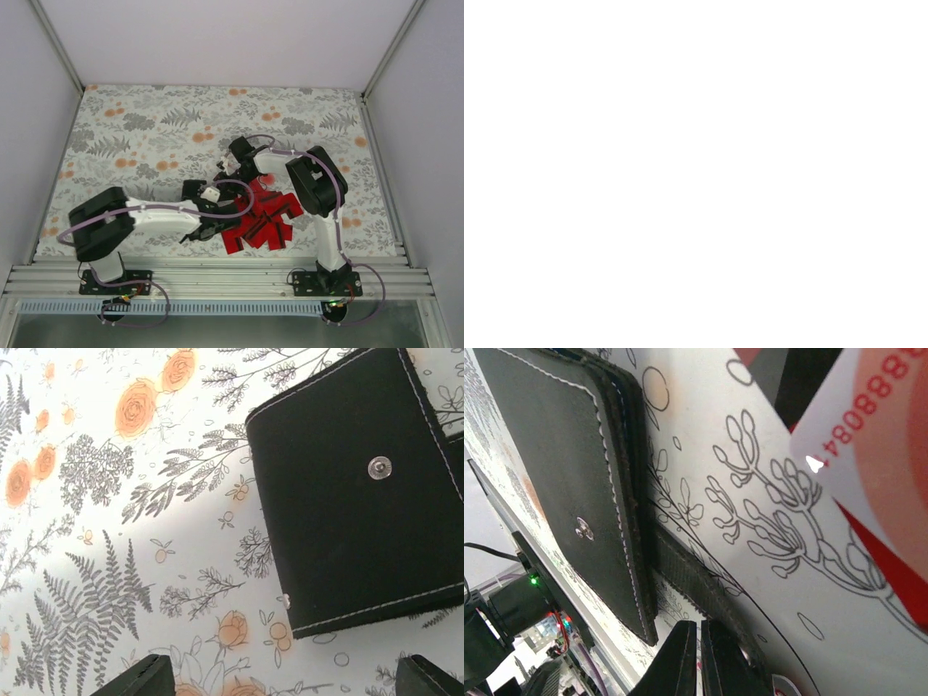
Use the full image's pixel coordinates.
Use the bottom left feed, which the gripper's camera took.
The card holder at column 367, row 489 — how far ahead of the fingertips along the approach axis, in m? Number only.
0.065
My fingers vs the card holder at column 367, row 489: how far apart, left to right, in m? Number only. Positive means right.
+0.031
